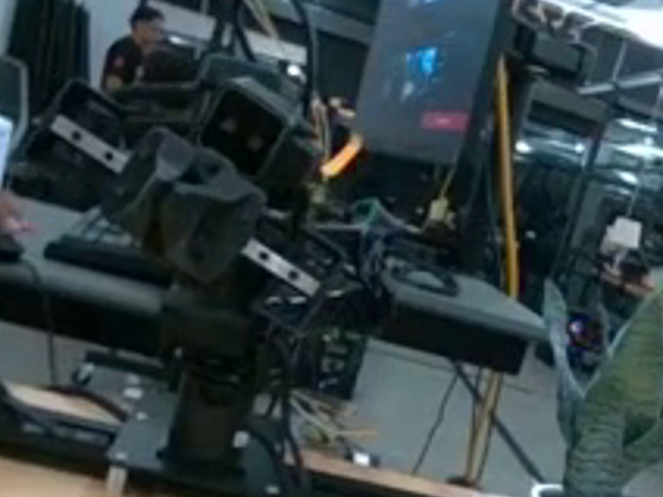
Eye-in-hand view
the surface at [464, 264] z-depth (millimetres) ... 1453
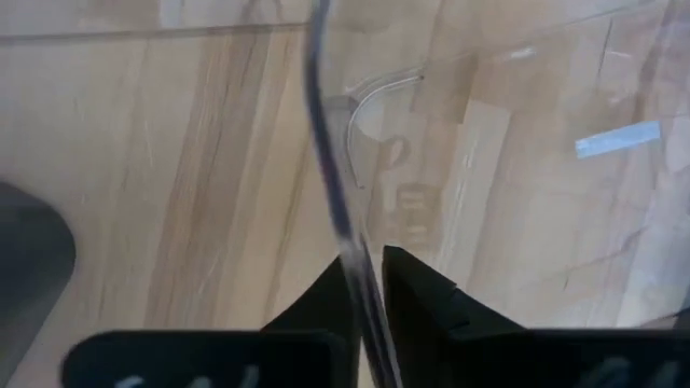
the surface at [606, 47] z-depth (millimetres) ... 173
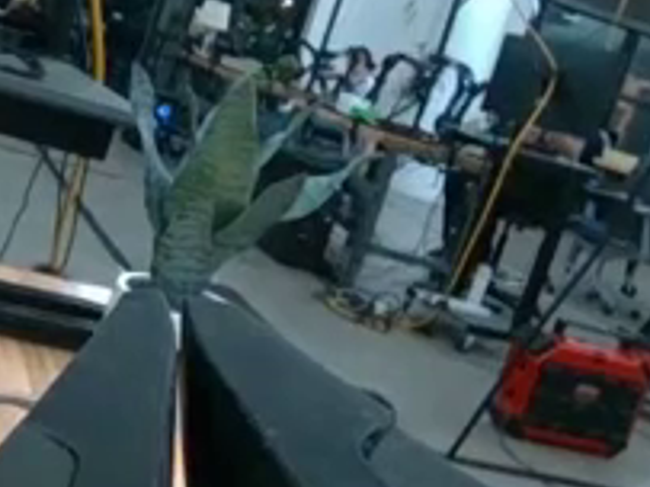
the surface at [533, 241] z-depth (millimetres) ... 4670
